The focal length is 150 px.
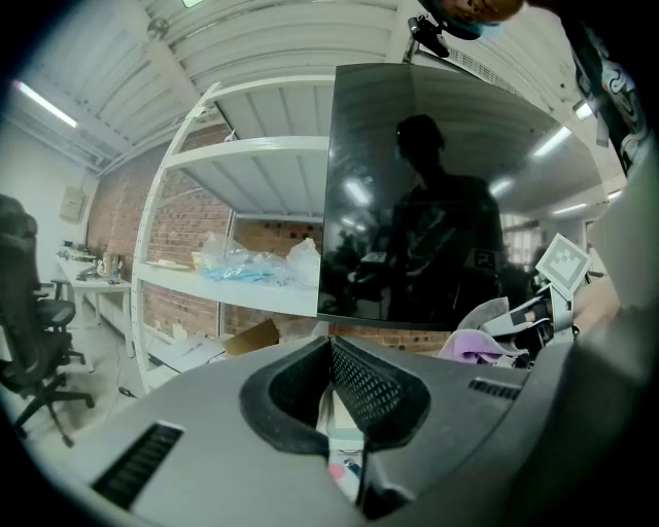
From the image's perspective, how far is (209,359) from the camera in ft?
1.47

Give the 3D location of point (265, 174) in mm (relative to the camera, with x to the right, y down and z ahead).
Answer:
(-257, -349, 555)

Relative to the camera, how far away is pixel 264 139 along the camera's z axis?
386 mm

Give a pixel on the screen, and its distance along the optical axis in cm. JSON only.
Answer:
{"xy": [432, 207], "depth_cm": 24.2}

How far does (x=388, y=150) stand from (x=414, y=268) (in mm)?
232

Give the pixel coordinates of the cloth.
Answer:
(476, 345)

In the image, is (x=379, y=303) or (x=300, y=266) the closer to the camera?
(x=379, y=303)

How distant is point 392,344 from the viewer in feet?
3.21

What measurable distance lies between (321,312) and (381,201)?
22.9 centimetres

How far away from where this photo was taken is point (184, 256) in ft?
3.34

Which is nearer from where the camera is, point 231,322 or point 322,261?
point 322,261

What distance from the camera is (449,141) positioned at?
232 millimetres

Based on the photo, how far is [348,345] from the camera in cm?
9.3

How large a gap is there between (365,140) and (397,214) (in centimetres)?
17.2

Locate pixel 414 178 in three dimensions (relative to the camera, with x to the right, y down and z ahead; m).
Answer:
(0.160, -0.153, 0.248)

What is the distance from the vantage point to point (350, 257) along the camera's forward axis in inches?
10.58

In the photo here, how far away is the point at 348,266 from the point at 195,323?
4.642 ft

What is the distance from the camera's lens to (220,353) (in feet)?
1.68

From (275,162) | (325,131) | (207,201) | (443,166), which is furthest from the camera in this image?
(207,201)
